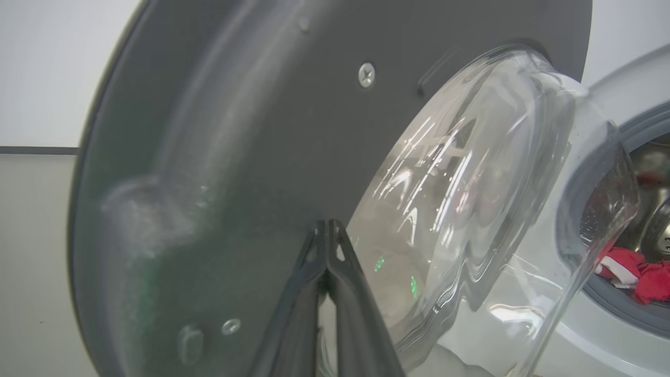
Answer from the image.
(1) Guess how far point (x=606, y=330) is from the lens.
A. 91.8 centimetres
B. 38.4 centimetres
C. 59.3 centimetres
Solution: B.
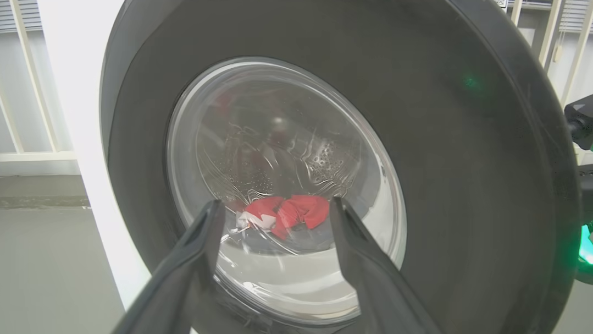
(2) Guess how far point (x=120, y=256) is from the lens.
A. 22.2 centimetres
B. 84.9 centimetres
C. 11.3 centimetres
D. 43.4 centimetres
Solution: D.
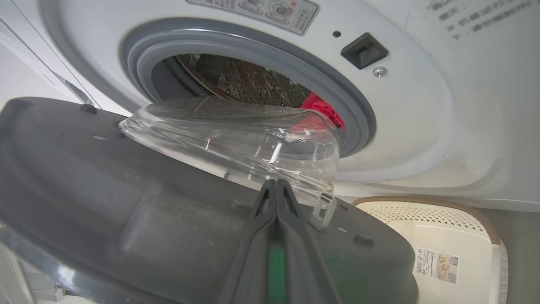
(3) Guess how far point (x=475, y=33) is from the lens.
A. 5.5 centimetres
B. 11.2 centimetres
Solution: B.
